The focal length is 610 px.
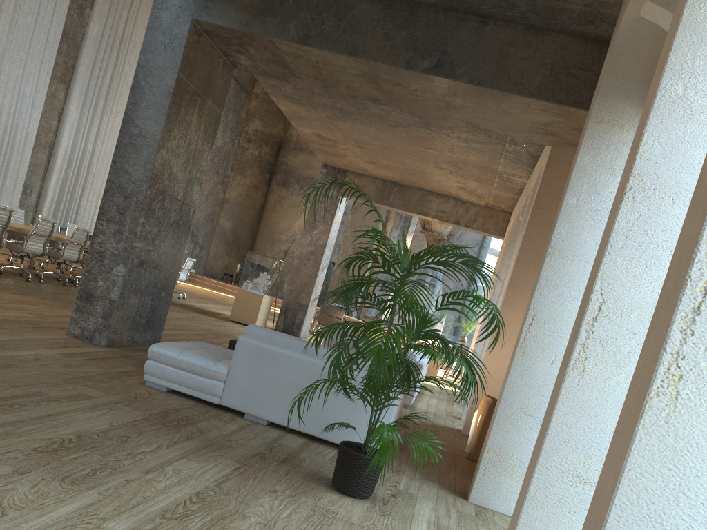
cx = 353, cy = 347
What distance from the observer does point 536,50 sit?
207 inches

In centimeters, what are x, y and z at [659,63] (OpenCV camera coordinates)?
(118, -110, 235)

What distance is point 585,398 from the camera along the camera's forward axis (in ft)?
7.56

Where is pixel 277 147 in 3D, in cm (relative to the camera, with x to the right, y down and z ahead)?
(-361, -954, 2899)

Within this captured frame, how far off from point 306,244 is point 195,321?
3.79 meters

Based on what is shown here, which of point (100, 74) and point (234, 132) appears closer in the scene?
point (100, 74)

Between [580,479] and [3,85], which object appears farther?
[3,85]

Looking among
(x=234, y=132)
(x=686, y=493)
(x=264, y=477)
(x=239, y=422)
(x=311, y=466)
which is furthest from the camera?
(x=234, y=132)

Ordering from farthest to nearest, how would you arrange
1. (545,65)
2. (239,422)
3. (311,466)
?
(545,65) → (239,422) → (311,466)

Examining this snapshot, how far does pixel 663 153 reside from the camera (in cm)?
224

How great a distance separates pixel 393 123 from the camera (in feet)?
29.7

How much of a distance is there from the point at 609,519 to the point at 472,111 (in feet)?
17.7

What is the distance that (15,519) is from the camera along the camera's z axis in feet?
7.36

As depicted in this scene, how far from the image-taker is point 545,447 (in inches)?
91.8

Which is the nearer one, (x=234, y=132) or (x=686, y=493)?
(x=686, y=493)

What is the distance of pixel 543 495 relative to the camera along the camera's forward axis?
234 centimetres

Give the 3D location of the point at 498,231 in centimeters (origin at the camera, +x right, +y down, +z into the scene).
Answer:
(307, -244, 1282)

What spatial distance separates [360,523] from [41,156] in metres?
16.6

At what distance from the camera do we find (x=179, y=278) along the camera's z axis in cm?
1469

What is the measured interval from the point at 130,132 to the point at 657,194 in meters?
5.14

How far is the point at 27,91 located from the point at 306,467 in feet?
49.7

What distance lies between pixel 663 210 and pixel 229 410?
3.58 m

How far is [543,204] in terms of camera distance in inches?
274
